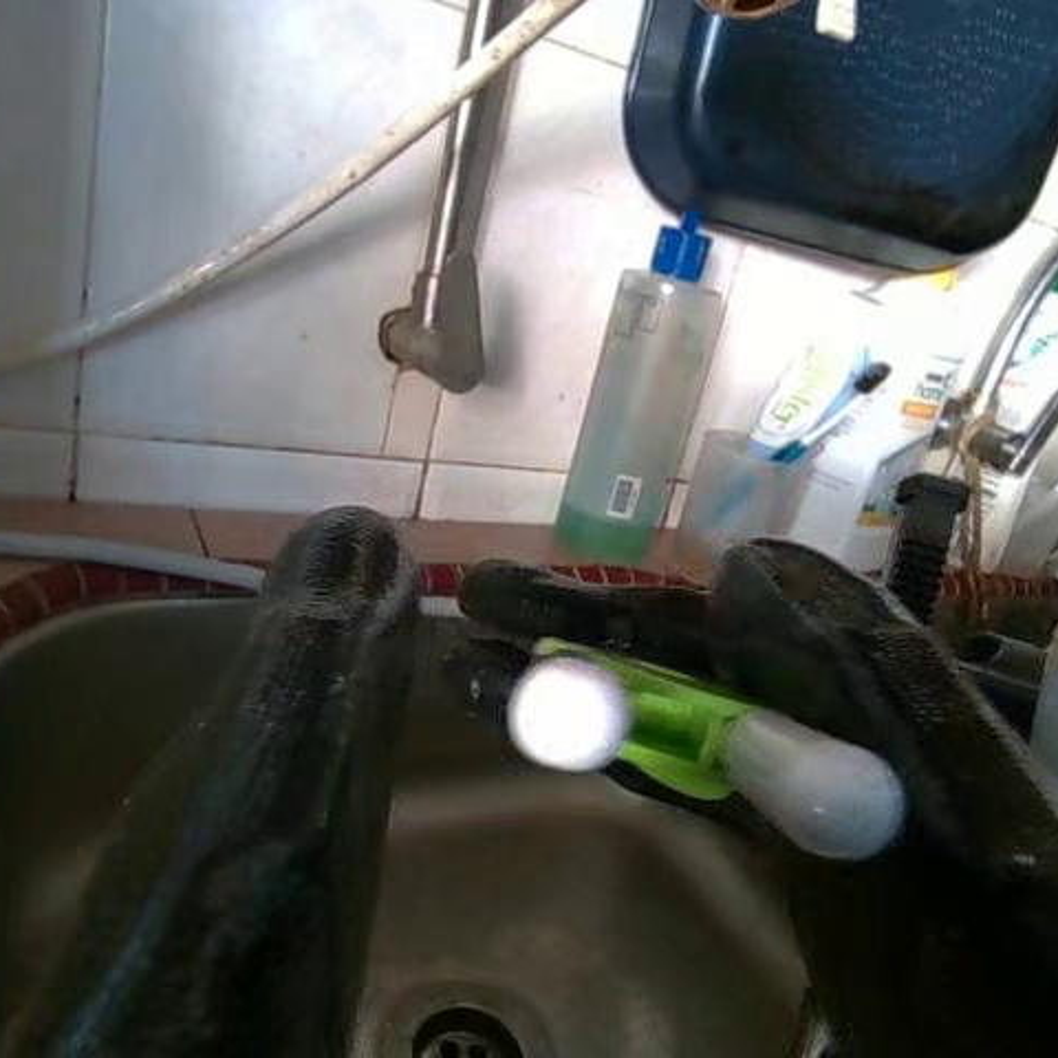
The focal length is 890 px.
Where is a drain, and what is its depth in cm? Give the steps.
Location: (459, 1030)
Edges: (417, 1031), (510, 1031)
Span in pixels = 510 - 417 = 93 px
True span ≈ 4.4 cm
Depth = focal length * true span / span in pixels = 890 * 4.4 / 93 = 42.1 cm
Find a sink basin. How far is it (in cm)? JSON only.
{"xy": [567, 915], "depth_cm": 49.0}
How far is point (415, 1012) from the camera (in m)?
0.415
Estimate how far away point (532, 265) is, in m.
0.524
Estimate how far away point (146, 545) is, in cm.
43.1
